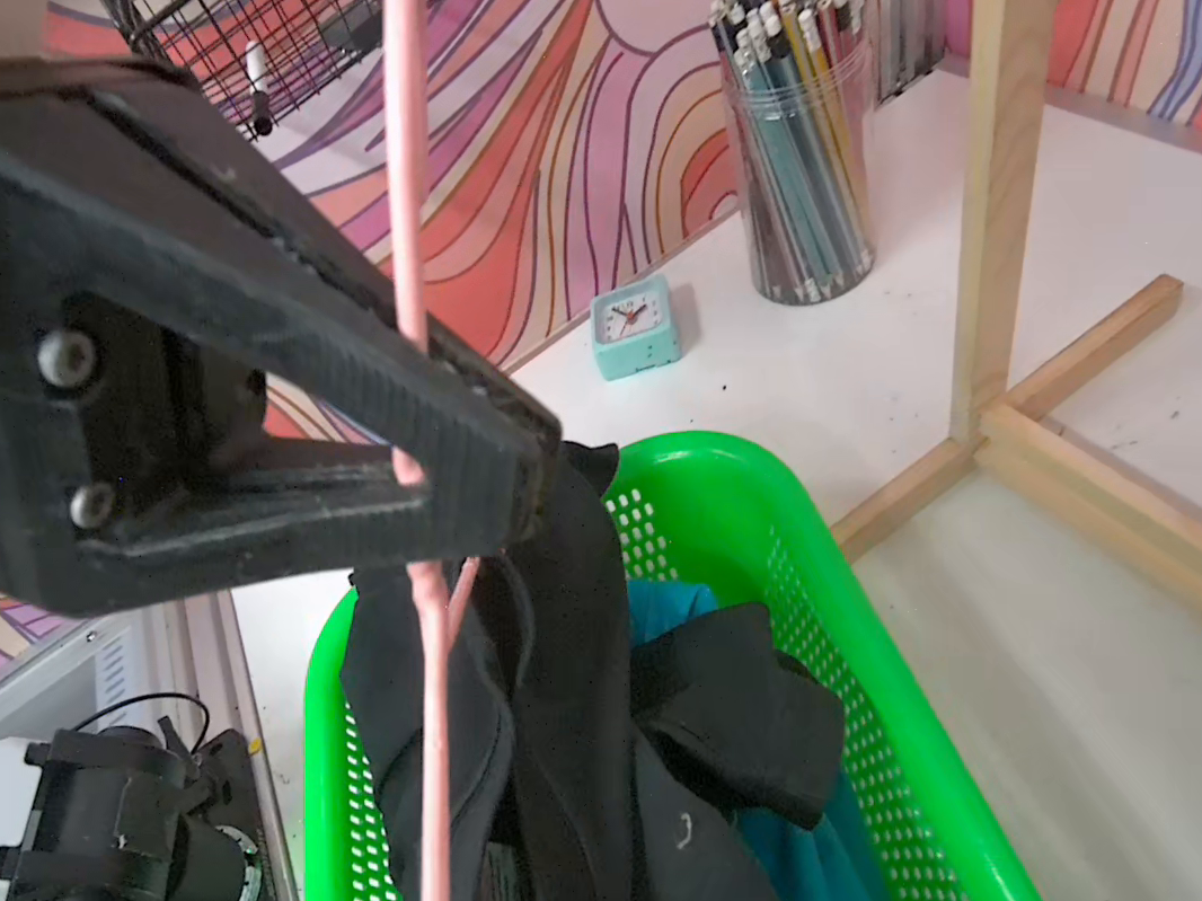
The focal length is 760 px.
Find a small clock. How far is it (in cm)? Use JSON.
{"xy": [630, 326], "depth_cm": 55.9}
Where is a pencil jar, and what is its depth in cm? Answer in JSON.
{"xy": [805, 120], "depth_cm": 44.2}
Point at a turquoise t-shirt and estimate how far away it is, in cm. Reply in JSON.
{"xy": [818, 871], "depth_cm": 29.6}
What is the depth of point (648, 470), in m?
0.399
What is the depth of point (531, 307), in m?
0.675
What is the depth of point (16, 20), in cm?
11.5
